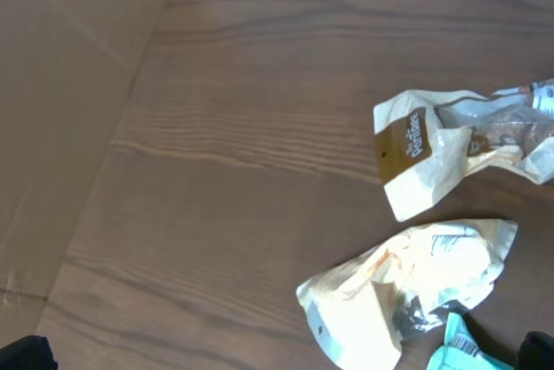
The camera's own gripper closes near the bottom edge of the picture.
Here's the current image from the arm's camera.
(1) Tell me the gap between the fingertips and the cream packet at column 533, row 130.
Solution: 391 mm, roughly.
